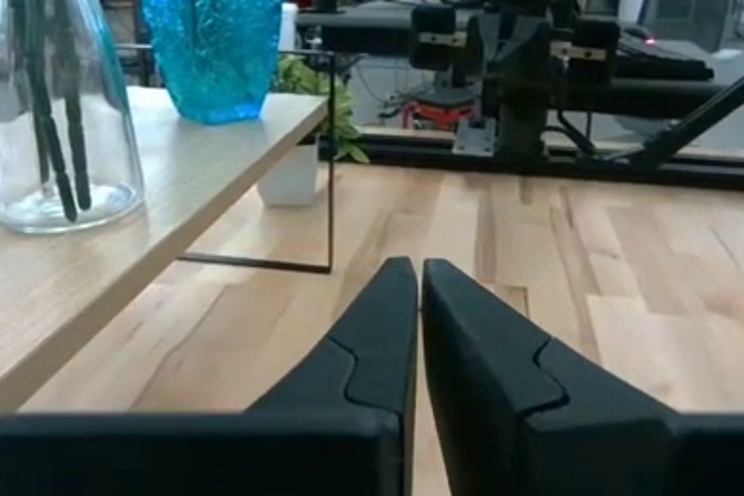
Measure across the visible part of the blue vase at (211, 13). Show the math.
Actual span ≈ 8.2 cm
Endpoints: (144, 13), (279, 13)
Apparent span = 279 - 144 = 135 px
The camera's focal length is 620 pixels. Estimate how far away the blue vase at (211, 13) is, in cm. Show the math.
Distance from the camera = focal length × actual span / apparent span = 620 × 8.2 / 135 = 37.7 cm
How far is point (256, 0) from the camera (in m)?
0.380
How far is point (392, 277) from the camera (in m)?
0.097
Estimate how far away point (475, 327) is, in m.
0.078
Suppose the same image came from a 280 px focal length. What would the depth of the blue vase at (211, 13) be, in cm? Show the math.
Distance from the camera = focal length × actual span / apparent span = 280 × 8.2 / 135 = 17.0 cm
